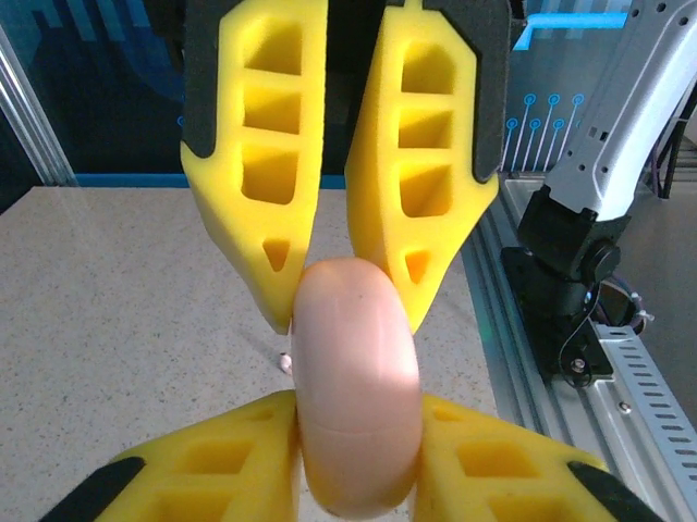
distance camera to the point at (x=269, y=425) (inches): 2.6
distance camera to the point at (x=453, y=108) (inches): 3.2
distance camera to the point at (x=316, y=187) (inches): 3.1
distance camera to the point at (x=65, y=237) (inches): 24.1
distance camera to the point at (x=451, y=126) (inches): 3.2
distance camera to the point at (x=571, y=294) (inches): 17.1
